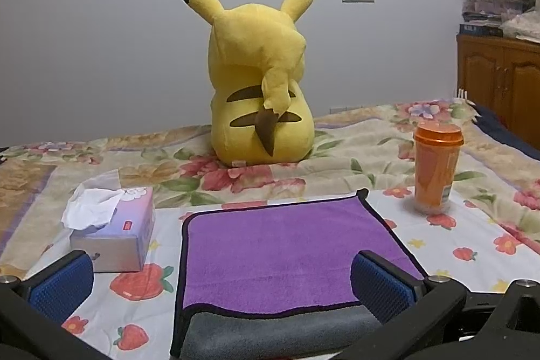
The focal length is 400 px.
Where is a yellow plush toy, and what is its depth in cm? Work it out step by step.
Pixel: (258, 79)
Edge pixels: (248, 4), (253, 164)
Size in the image = √((253 − 248)² + (164 − 4)²) = 160 px
Actual size ≈ 36.1 cm
Depth = focal length × actual size ÷ size in the image = 400 × 36.1 ÷ 160 = 90.2 cm
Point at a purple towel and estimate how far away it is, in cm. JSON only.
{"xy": [291, 254], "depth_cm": 51.2}
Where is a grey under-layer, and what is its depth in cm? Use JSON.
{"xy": [275, 332], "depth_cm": 35.5}
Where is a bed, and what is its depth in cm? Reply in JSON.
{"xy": [506, 251], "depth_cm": 44.7}
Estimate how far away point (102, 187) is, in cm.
58.3
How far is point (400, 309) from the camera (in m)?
0.100
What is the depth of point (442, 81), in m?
1.932
